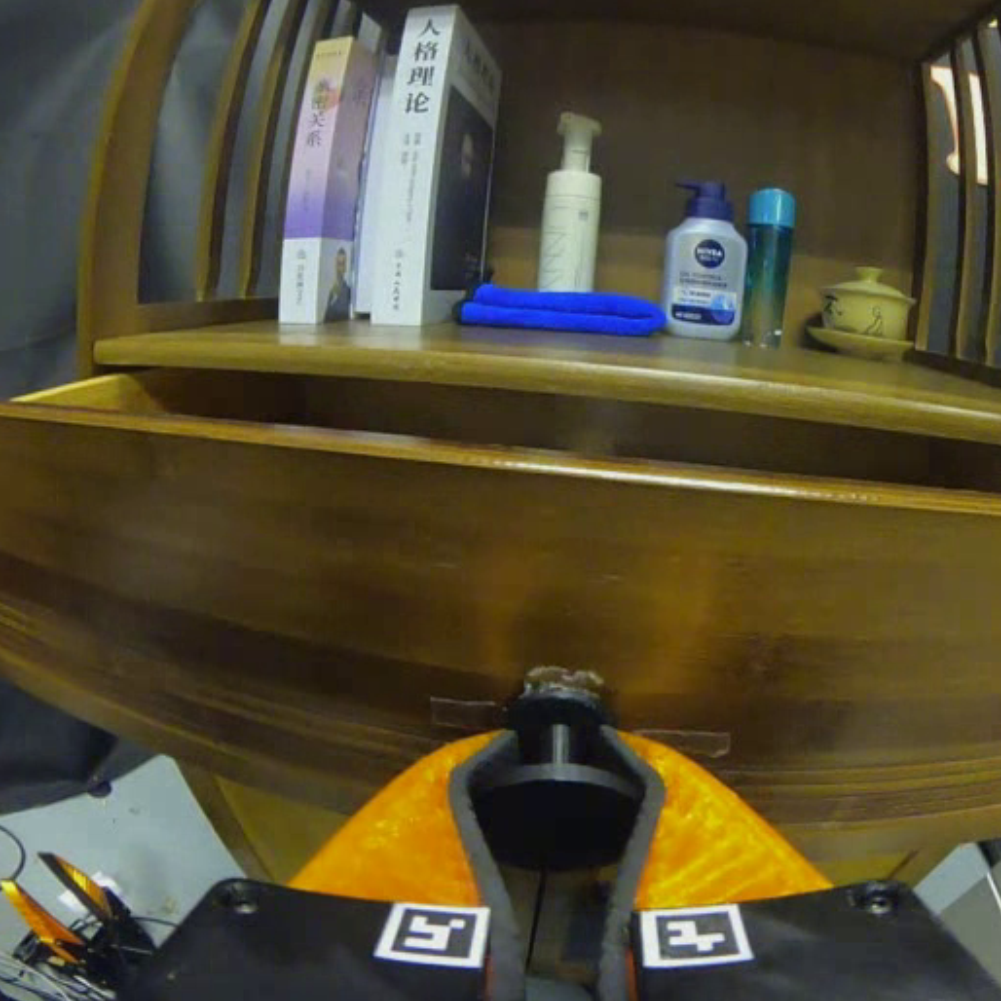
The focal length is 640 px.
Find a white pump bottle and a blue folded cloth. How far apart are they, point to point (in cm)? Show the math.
White pump bottle: pixel (571, 207), depth ≈ 43.9 cm
Blue folded cloth: pixel (561, 312), depth ≈ 41.4 cm
Offset across the image ≈ 10.7 cm
Depth offset = 43.9 - 41.4 = 2.5 cm
Straight-line distance = √(offset across the image² + depth offset²) = √(10.7² + 2.5²) = 11.0 cm
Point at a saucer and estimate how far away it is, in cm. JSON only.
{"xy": [855, 343], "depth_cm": 46.2}
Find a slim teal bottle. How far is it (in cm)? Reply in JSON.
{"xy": [768, 265], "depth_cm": 44.8}
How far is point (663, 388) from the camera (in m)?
0.259
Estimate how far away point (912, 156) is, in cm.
47.3
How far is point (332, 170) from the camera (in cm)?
35.2
